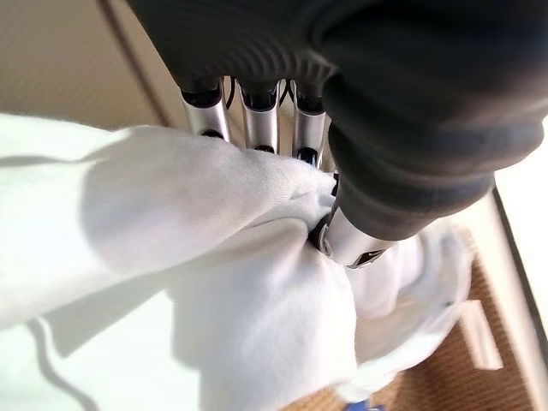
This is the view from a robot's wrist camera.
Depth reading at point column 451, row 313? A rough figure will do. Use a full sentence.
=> The estimated depth of point column 451, row 313 from the camera is 15 centimetres.
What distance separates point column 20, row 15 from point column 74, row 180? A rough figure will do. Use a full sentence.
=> Point column 20, row 15 and point column 74, row 180 are 9 centimetres apart.
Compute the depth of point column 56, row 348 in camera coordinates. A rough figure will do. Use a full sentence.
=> The camera's distance to point column 56, row 348 comes out to 10 centimetres.
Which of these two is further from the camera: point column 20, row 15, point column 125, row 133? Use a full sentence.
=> Ranking point column 20, row 15 and point column 125, row 133 by depth, the farther comes out as point column 20, row 15.
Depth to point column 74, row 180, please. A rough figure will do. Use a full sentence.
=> Point column 74, row 180 is at a depth of 8 centimetres.
